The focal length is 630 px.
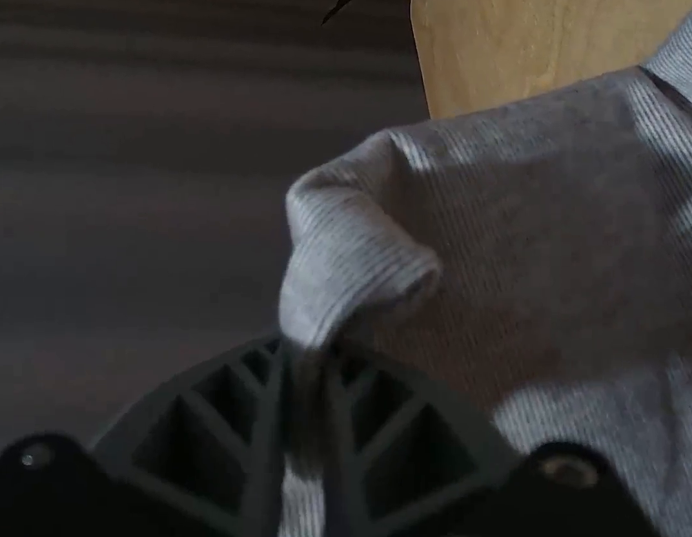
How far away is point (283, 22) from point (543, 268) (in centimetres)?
87.9

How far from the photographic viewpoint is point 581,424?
15.3 cm

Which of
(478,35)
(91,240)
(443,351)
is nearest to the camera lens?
(443,351)

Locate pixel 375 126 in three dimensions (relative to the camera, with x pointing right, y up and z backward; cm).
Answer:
(4.7, 20.5, -92.6)

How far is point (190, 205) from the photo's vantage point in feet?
2.620

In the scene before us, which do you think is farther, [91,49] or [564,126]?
[91,49]

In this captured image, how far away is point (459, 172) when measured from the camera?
0.148m

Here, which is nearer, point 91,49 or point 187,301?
point 187,301

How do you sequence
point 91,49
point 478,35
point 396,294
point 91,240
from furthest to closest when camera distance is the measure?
point 91,49 → point 91,240 → point 478,35 → point 396,294

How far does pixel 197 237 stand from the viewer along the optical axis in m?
0.789

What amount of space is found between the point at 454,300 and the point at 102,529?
98mm

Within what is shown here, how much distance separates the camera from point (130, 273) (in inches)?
29.52

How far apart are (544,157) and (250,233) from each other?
685 millimetres

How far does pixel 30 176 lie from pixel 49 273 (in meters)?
0.132

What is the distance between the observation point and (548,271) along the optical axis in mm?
152

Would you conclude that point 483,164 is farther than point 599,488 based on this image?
Yes

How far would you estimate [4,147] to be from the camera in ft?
2.447

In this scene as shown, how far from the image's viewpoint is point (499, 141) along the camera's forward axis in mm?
149

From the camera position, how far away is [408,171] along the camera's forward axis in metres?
0.147

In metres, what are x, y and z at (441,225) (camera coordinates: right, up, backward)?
(0.023, 0.009, -0.148)

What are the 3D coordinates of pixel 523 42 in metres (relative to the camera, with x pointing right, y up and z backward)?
(0.076, 0.093, -0.254)

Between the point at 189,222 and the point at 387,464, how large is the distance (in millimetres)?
735

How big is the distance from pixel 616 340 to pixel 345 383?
0.078 meters
